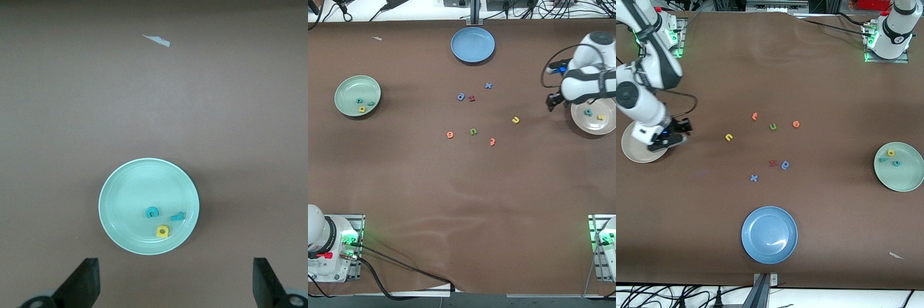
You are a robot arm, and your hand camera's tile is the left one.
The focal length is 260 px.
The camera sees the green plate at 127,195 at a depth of 53.3cm.
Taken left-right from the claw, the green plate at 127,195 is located 12.5cm to the left.
